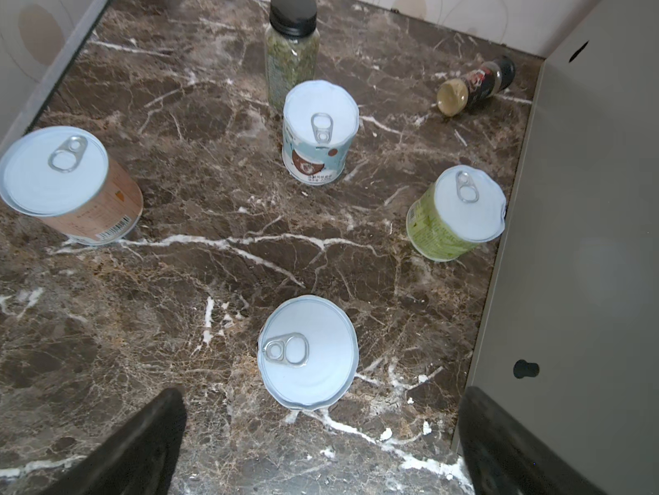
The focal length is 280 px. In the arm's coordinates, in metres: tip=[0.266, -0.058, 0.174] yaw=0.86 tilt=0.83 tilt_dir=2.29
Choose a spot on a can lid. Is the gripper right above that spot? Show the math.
Can lid: pixel (308, 347)
Spot straight below the gripper: (293, 382)
Error right in the picture ≈ 0.011 m
Error up in the picture ≈ 0.021 m
Picture right, in the arm's axes = (cos(yaw), sin(yaw)) = (cos(0.86), sin(0.86)) = (0.652, 0.758)
Picture up, in the arm's axes = (-sin(yaw), cos(yaw)) = (-0.758, 0.652)
Move = error right × picture right + error up × picture up = 0.011 × (0.652, 0.758) + 0.021 × (-0.758, 0.652) = (-0.009, 0.022) m
New position = tip + move = (0.266, -0.058) + (-0.009, 0.022) = (0.257, -0.036) m
Length of the move = √((-0.009)² + 0.022²) = 0.024 m
Lined up (within 0.02 m)? 0.024 ≥ 0.02, so no
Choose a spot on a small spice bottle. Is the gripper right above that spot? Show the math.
Small spice bottle: pixel (291, 33)
Spot straight below the gripper: (293, 382)
Error right in the picture ≈ -0.011 m
Error up in the picture ≈ 0.269 m
Picture right, in the arm's axes = (cos(yaw), sin(yaw)) = (cos(0.86), sin(0.86)) = (0.652, 0.758)
Picture up, in the arm's axes = (-sin(yaw), cos(yaw)) = (-0.758, 0.652)
Move = error right × picture right + error up × picture up = -0.011 × (0.652, 0.758) + 0.269 × (-0.758, 0.652) = (-0.211, 0.167) m
New position = tip + move = (0.266, -0.058) + (-0.211, 0.167) = (0.055, 0.109) m
Length of the move = √((-0.211)² + 0.167²) = 0.269 m
Lined up (within 0.02 m)? 0.269 ≥ 0.02, so no
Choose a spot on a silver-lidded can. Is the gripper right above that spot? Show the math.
Silver-lidded can: pixel (61, 181)
Spot straight below the gripper: (293, 382)
Error right in the picture ≈ -0.183 m
Error up in the picture ≈ 0.136 m
Picture right, in the arm's axes = (cos(yaw), sin(yaw)) = (cos(0.86), sin(0.86)) = (0.652, 0.758)
Picture up, in the arm's axes = (-sin(yaw), cos(yaw)) = (-0.758, 0.652)
Move = error right × picture right + error up × picture up = -0.183 × (0.652, 0.758) + 0.136 × (-0.758, 0.652) = (-0.222, -0.050) m
New position = tip + move = (0.266, -0.058) + (-0.222, -0.050) = (0.044, -0.108) m
Length of the move = √((-0.222)² + (-0.050)²) = 0.228 m
Lined up (within 0.02 m)? 0.228 ≥ 0.02, so no
